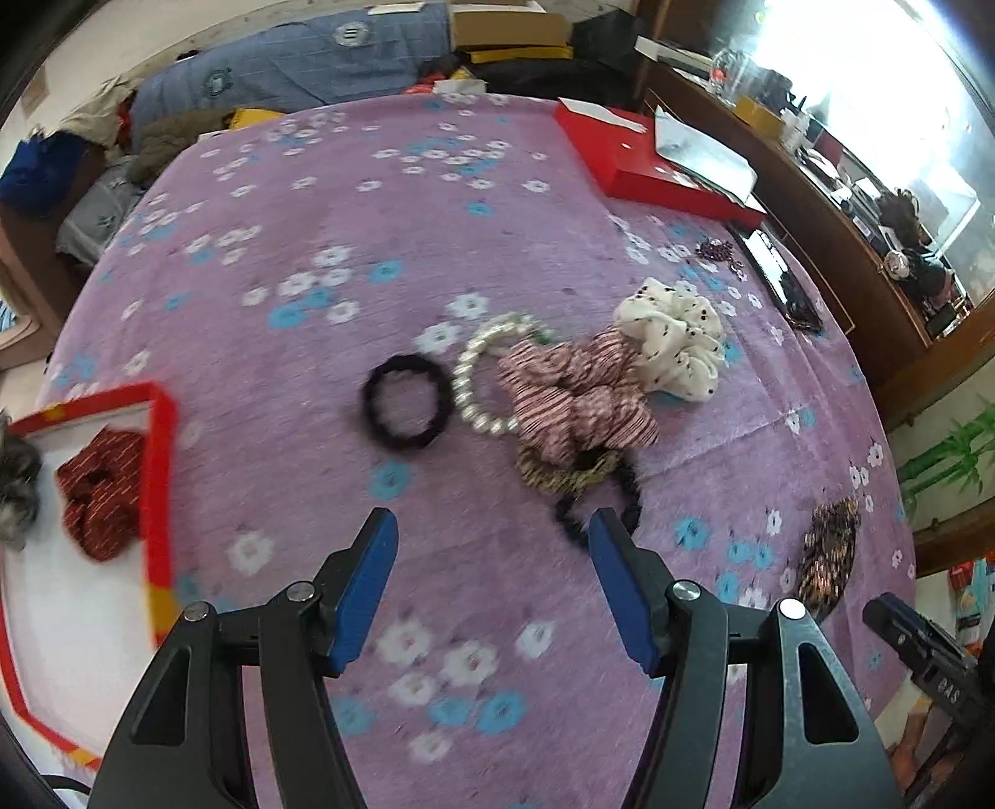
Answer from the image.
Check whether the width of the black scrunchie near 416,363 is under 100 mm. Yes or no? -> Yes
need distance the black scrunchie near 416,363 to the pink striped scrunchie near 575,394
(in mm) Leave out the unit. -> 94
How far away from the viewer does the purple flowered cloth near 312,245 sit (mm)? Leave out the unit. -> 263
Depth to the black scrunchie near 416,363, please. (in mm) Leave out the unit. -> 222
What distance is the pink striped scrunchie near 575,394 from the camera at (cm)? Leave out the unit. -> 19.7
